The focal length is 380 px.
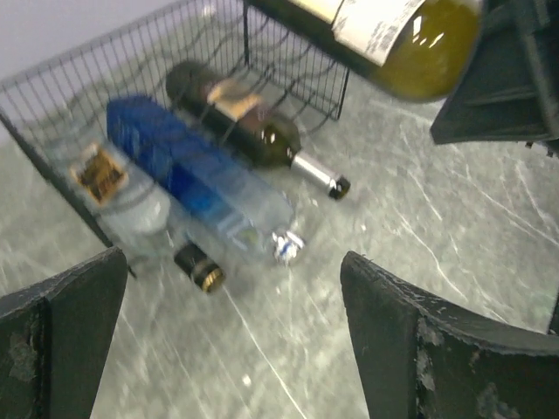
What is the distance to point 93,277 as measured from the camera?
110 mm

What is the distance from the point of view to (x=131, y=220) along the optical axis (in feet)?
1.216

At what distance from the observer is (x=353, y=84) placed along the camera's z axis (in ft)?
2.045

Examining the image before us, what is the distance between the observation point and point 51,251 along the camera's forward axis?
422 millimetres

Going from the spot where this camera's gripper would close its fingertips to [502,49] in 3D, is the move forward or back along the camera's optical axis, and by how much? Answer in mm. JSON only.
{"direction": "forward", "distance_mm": 52}

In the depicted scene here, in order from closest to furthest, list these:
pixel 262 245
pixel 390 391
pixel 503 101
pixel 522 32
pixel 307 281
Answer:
pixel 390 391, pixel 522 32, pixel 503 101, pixel 262 245, pixel 307 281

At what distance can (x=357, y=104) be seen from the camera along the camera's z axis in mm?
596

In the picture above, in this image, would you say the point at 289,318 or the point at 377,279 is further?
the point at 289,318

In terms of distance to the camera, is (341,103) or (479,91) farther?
(341,103)

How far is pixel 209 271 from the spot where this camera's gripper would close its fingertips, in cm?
21.4

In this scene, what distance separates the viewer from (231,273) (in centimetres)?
42.3

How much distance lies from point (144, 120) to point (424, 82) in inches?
13.08

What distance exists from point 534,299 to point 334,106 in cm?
35.7

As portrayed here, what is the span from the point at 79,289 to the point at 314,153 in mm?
456

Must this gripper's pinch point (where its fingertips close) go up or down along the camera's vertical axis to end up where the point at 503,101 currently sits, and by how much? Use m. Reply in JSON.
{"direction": "up", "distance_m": 0.077}

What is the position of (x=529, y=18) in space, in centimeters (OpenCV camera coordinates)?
(11.0, -8.4, 17.5)

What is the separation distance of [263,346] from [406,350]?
1.013 feet

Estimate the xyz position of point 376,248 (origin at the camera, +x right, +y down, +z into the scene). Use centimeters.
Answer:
(11.3, 4.6, 45.2)

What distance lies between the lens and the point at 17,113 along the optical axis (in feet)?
1.698

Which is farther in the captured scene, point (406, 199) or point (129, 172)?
point (406, 199)

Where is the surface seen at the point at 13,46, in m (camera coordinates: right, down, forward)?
(-0.357, -0.219, 0.474)

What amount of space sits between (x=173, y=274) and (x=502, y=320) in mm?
355

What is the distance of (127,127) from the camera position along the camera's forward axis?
0.448m

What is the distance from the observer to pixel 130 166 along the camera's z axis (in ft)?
1.304

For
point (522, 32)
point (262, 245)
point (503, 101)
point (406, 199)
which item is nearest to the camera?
point (522, 32)

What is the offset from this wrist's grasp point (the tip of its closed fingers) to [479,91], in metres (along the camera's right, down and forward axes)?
(0.130, -0.085, 0.072)

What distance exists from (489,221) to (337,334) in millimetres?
246
